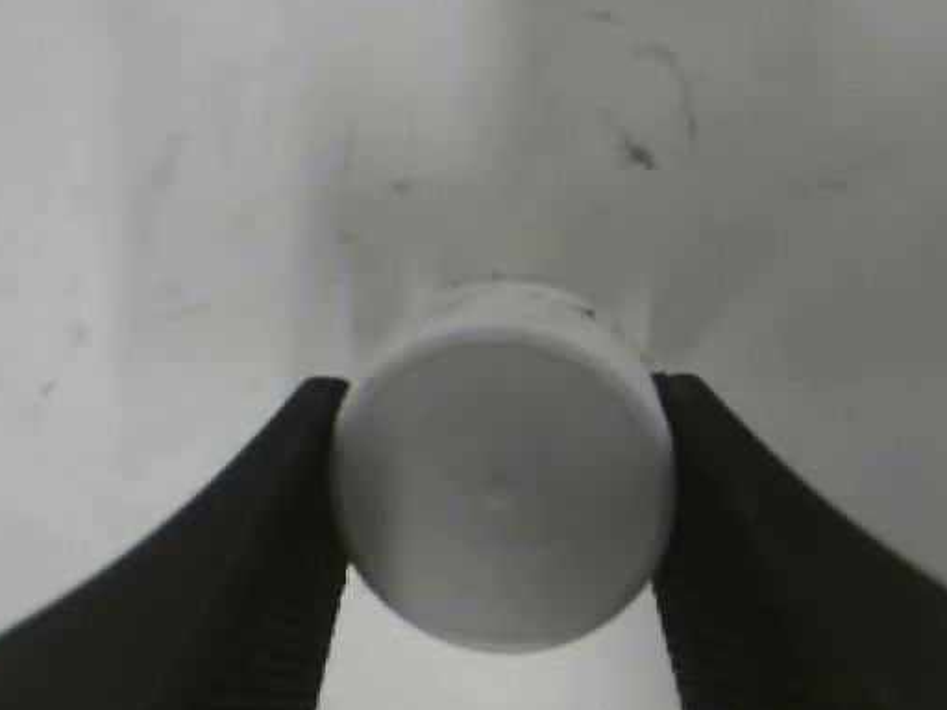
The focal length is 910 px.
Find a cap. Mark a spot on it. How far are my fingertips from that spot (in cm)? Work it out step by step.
Where the fingertips would meet: at (503, 445), depth ~ 12.1 cm
Cap: at (504, 489), depth ~ 9.3 cm
Forward = object depth - fingertip depth = 9.3 - 12.1 = -2.8 cm
Right of the fingertips ~ 0.0 cm
Down from the fingertips ~ -0.2 cm
Distance = sqrt(forward**2 + right**2 + down**2) = sqrt((-2.8)**2 + 0.0**2 + (-0.2)**2) = 2.8 cm
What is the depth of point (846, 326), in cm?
13.3
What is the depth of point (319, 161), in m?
0.133
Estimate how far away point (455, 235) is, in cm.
13.4
